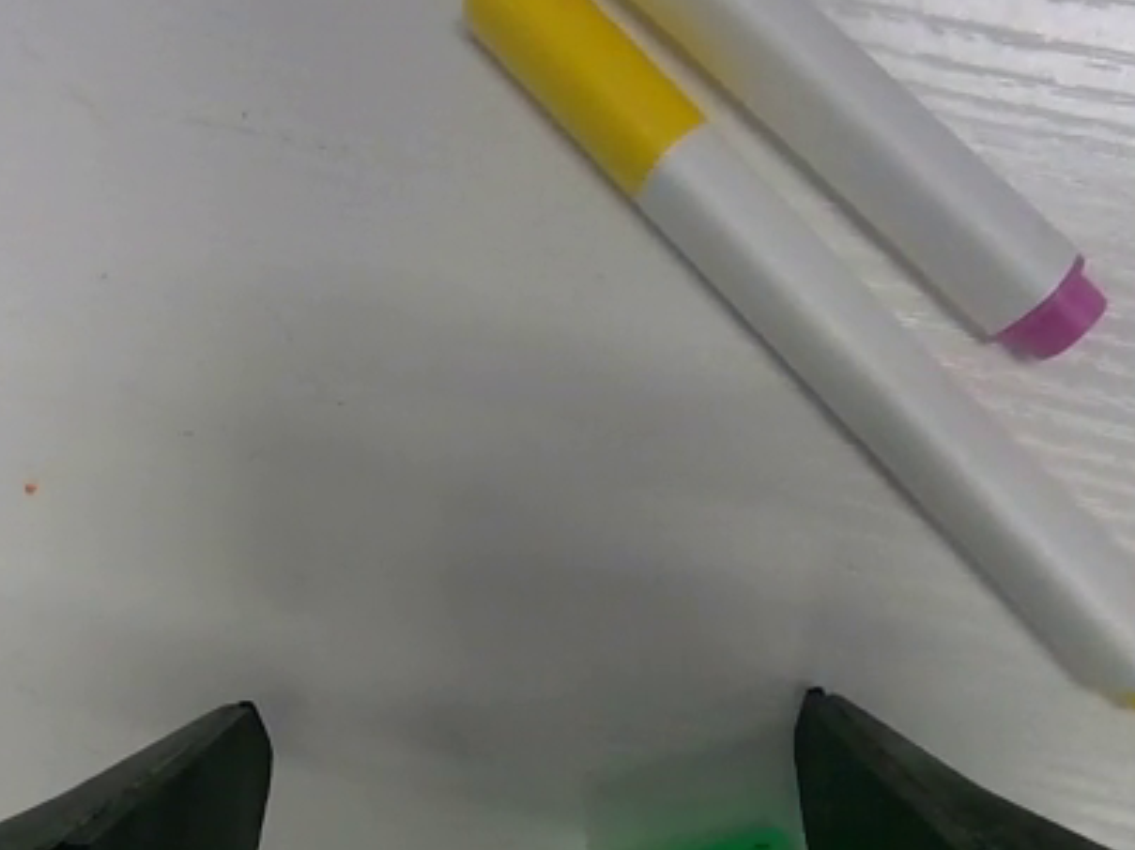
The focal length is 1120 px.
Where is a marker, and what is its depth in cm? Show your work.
Location: (1043, 553)
Edge pixels: (799, 374), (875, 303)
Apparent size = sqrt((875 - 799)**2 + (374 - 303)**2) = 104 px
Actual size ~ 1.2 cm
Distance = focal length * actual size / apparent size = 1120 * 1.2 / 104 = 12.9 cm
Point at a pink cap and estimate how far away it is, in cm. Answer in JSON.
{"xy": [1074, 308], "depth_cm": 12.6}
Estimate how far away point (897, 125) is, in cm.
12.6
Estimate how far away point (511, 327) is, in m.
0.147
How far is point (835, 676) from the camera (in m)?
0.150
